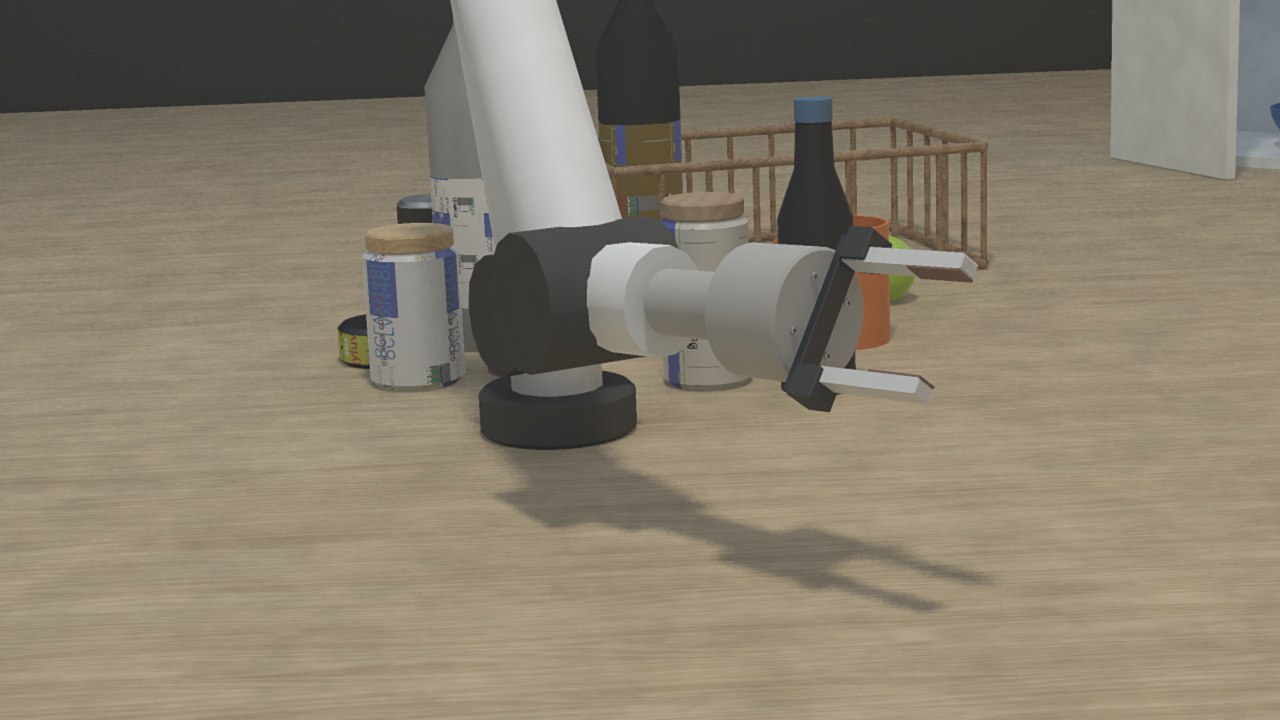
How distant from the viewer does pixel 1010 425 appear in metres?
1.506

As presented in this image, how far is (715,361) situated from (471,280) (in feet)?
0.737

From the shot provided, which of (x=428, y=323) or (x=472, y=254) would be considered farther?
(x=472, y=254)

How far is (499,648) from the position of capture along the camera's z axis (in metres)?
1.098

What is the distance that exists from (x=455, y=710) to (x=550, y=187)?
41.8 cm

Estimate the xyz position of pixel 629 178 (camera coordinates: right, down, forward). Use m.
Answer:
(-0.011, -0.191, 2.159)

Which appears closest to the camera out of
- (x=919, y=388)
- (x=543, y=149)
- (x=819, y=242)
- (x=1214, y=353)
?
(x=919, y=388)

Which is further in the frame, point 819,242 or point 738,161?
point 738,161

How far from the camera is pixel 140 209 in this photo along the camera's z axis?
2.773 meters

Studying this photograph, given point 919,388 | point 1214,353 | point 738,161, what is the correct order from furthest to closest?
point 738,161
point 1214,353
point 919,388

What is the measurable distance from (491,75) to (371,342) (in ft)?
1.185

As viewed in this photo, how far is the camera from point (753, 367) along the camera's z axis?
1.170m

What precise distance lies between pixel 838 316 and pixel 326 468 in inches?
17.90

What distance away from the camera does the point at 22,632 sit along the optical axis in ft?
3.778

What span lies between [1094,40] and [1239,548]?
3153mm

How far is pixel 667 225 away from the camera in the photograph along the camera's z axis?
1627mm

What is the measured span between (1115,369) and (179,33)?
9.597 ft

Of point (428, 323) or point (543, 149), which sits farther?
point (428, 323)

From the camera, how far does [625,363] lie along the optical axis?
1752 mm

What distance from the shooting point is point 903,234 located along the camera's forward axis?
7.613 ft

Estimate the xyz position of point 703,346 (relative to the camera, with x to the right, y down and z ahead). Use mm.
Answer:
(51, -11, 1632)

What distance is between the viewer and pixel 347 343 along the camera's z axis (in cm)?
177.1

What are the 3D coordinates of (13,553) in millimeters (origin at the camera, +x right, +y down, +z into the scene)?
(-396, 122, 1295)
